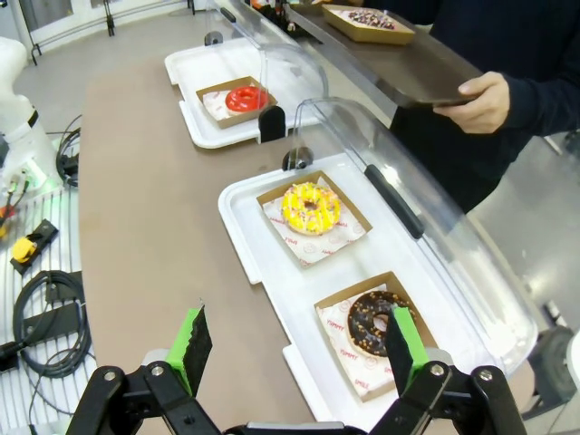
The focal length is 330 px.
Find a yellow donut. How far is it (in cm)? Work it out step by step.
Location: (311, 206)
Edges: (282, 208), (339, 208)
Span in pixels = 339 − 282 = 57 px
True span ≈ 9.0 cm
Distance = focal length × true span ÷ span in pixels = 330 × 9.0 ÷ 57 = 52.1 cm
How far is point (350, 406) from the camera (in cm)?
36.7
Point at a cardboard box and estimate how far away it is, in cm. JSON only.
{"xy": [401, 35], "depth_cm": 48.2}
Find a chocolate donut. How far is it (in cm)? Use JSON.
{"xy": [373, 304], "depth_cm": 42.1}
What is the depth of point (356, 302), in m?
0.426
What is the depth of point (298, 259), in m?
0.476
